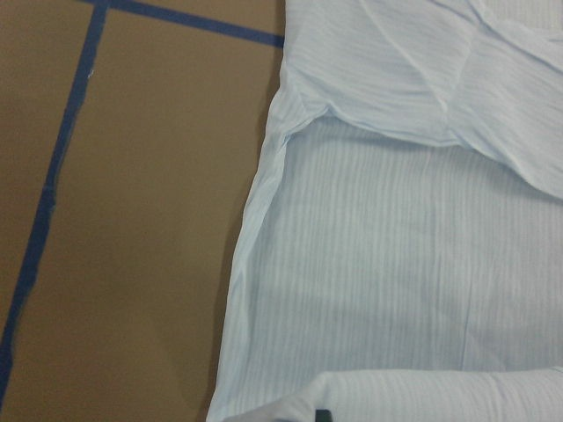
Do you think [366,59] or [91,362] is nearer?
[91,362]

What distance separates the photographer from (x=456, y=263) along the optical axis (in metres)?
0.29

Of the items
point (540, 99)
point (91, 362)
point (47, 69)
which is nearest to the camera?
point (91, 362)

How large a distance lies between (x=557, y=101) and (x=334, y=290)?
9.69 inches

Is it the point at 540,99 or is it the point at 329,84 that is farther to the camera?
the point at 540,99

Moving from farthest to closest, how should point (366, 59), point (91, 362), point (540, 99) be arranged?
point (540, 99)
point (366, 59)
point (91, 362)

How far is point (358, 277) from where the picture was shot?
278 mm

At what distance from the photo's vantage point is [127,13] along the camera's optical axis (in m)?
0.29

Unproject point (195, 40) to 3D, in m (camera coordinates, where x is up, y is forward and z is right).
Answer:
(0.126, 0.296, -0.062)

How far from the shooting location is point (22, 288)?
0.25m

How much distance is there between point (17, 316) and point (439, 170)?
29.7cm

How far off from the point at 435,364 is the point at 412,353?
0.062ft

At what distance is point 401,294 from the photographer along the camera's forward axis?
28.1 centimetres

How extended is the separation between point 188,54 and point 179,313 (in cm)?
18.0

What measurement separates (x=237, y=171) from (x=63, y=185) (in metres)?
0.11

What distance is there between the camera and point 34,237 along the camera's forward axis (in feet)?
0.83

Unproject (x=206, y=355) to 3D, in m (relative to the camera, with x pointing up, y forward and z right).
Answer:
(-0.089, 0.255, -0.047)

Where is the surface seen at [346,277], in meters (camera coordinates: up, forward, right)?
(-0.043, 0.276, 0.043)

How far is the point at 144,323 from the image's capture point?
0.832 feet

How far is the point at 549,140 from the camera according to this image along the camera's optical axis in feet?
1.07

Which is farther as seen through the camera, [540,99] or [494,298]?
[540,99]

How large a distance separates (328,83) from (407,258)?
13.7 cm

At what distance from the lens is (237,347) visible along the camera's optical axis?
0.844 feet
